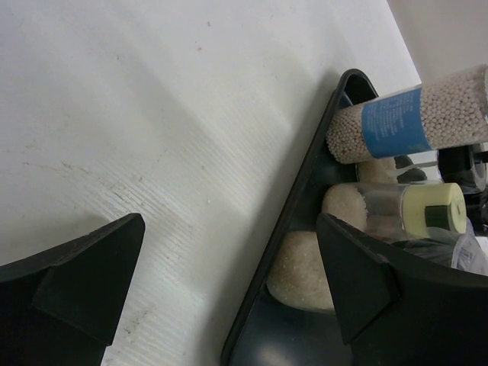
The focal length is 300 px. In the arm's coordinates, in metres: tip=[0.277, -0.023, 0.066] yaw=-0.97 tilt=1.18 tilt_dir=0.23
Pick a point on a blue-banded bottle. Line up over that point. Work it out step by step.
Blue-banded bottle: at (412, 122)
Spot straight below the gripper: (174, 223)
Offset right in the image: about 0.164 m
Offset up in the image: about 0.082 m
Image right, in the arm's axes = (cos(yaw), sin(yaw)) = (cos(-0.97), sin(-0.97)) = (0.565, -0.825)
Image up, in the arm's axes = (-sin(yaw), cos(yaw)) = (0.825, 0.565)
Move = offset right * image right + offset up * image up = 0.164 * (0.565, -0.825) + 0.082 * (0.825, 0.565) = (0.160, -0.089) m
Target = tip + move = (0.277, -0.023) + (0.160, -0.089) = (0.437, -0.112) m
Distance to move = sqrt(0.160^2 + (-0.089)^2) = 0.183 m
Lined up before the move (within 0.02 m)? 0.183 >= 0.02, so no
